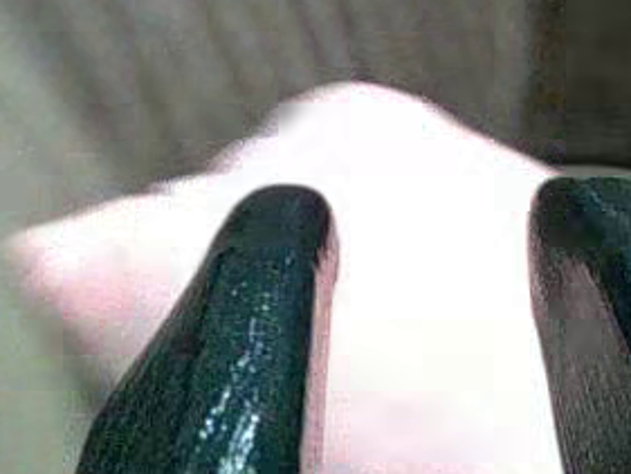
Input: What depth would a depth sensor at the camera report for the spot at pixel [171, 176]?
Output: 49.0 cm.
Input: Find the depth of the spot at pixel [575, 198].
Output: 8.9 cm.
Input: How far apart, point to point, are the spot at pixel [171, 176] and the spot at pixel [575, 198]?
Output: 41.5 cm.
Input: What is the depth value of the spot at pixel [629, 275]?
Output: 7.5 cm.
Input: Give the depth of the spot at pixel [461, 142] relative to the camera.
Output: 48.0 cm.
